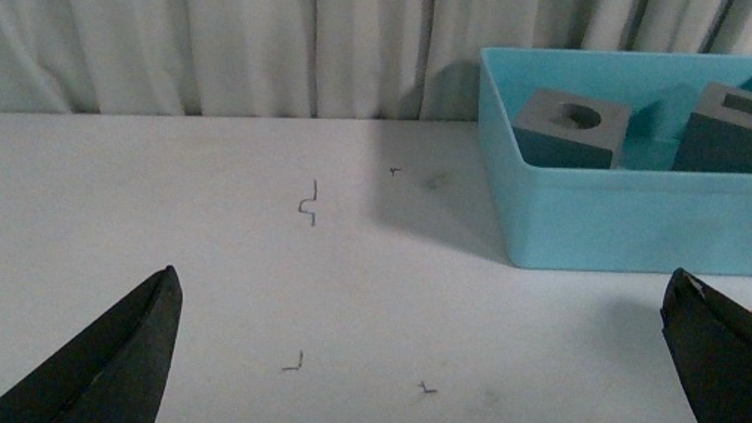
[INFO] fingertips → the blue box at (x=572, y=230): 38.8 cm.
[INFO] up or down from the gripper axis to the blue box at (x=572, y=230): Down.
